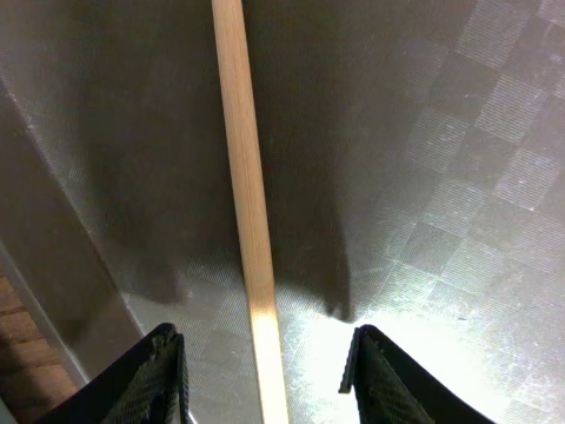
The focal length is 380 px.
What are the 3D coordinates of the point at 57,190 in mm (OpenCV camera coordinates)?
(-59, -6, 96)

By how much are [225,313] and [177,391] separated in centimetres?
2.3

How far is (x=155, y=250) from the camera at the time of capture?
0.330ft

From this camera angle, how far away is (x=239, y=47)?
0.273 feet

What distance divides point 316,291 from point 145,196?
0.052m

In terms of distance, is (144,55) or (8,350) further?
(8,350)

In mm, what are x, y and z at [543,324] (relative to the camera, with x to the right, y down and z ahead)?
(70, 30, 106)

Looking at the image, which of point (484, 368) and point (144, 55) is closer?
point (144, 55)

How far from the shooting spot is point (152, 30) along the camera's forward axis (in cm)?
8.5

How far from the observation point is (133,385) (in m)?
0.064

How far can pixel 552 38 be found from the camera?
8.6 cm

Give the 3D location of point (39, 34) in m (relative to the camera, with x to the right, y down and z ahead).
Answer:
(-0.057, -0.041, 0.085)

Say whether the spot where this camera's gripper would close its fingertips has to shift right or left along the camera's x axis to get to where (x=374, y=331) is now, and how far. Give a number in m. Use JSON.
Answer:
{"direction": "right", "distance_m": 0.027}

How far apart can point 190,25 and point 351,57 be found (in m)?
0.037

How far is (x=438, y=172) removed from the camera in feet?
0.310

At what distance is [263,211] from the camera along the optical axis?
0.307 feet

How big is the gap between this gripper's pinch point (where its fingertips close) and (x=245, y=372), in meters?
0.021

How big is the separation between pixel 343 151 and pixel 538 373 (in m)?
0.085

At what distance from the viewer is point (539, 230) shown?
98 mm

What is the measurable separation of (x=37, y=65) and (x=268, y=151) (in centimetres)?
5.9

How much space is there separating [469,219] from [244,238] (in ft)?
0.184

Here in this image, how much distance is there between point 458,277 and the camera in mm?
102

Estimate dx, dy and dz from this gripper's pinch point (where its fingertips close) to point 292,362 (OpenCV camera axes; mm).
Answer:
(9, 9, 15)
